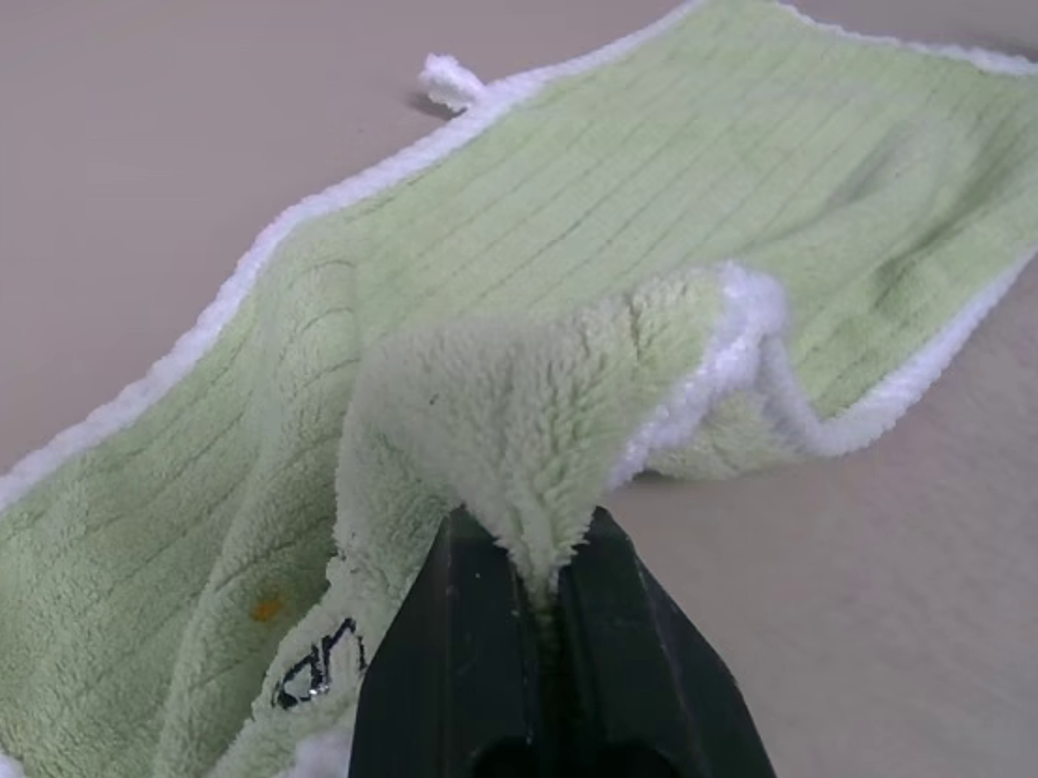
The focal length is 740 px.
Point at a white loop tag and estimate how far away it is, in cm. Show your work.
Pixel: (452, 77)
Edges: (434, 102), (464, 68)
Apparent span = sqrt((464 - 434)**2 + (102 - 68)**2) = 45 px
Actual span ~ 1.2 cm
Distance from the camera = focal length * actual span / apparent span = 740 * 1.2 / 45 = 19.7 cm
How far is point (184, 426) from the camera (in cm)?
14.6
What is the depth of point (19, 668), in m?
0.112
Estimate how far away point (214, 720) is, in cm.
10.5
